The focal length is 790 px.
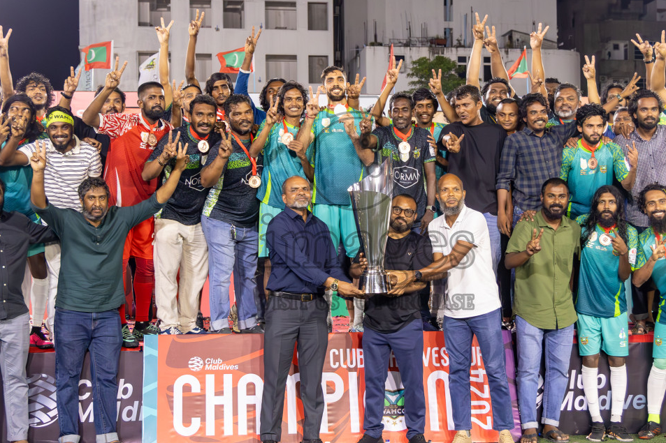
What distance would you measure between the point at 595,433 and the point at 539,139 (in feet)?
8.50

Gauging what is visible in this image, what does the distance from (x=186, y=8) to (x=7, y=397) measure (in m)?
36.5

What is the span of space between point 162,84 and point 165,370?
10.00 feet

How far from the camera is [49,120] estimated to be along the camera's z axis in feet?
22.6

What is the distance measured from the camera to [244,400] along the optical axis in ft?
22.0

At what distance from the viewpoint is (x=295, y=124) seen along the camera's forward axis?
7108mm

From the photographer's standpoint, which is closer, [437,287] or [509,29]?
[437,287]

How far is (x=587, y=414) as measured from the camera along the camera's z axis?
272 inches

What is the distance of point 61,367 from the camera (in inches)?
250

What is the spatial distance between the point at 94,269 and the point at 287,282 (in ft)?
5.03

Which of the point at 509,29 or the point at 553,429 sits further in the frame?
the point at 509,29

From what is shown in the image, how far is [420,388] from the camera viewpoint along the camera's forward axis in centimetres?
643

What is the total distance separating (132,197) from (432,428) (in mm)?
3410

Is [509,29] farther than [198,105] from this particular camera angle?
Yes

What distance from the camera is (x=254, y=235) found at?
7.10 meters

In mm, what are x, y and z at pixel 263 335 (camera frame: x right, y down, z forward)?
(-587, 960, 6728)

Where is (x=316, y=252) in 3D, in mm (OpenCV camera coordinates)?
(-127, 251, 6359)

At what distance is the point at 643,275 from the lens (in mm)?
6612

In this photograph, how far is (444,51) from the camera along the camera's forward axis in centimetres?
4285

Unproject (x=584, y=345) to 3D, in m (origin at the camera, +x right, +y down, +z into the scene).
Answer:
(2.16, 1.07, 6.72)

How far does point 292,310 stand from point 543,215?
2.27 m
